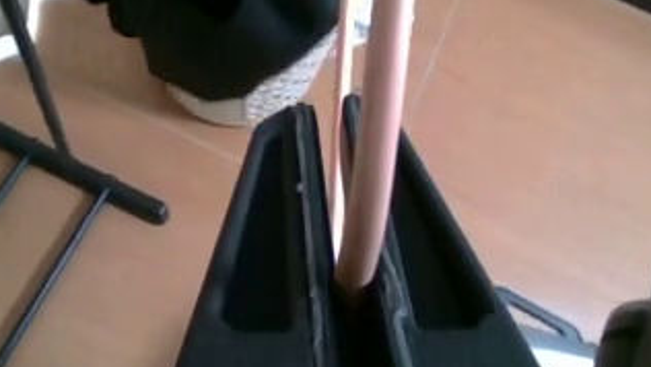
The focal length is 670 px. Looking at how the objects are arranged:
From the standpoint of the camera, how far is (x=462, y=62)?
1.508 m

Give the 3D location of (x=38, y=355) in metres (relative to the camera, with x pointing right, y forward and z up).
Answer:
(-0.486, 1.115, -0.290)

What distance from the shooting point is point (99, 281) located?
1.181 m

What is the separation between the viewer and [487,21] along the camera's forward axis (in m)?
1.568

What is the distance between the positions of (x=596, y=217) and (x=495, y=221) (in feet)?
0.691

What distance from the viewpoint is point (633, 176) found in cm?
144.5

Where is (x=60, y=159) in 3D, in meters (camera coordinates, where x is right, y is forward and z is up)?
(-0.489, 1.212, 0.044)

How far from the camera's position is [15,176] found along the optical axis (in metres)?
1.209

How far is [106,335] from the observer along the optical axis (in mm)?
1148

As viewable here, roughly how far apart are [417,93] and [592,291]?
51.9cm

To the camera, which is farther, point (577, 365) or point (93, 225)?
point (93, 225)

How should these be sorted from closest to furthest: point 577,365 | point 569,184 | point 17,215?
1. point 577,365
2. point 17,215
3. point 569,184

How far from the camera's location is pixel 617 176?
1.440 m

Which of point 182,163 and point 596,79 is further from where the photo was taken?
point 596,79

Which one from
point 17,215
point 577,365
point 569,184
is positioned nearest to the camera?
point 577,365

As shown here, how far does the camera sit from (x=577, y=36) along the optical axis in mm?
1585

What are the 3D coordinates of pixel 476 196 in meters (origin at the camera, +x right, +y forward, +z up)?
(0.300, 1.379, -0.025)

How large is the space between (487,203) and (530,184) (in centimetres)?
10.6

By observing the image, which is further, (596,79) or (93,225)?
(596,79)

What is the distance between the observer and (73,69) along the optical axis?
52.84 inches

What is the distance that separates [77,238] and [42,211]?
0.294ft

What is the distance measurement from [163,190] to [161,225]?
7.0 cm

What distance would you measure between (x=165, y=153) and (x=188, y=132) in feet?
0.205
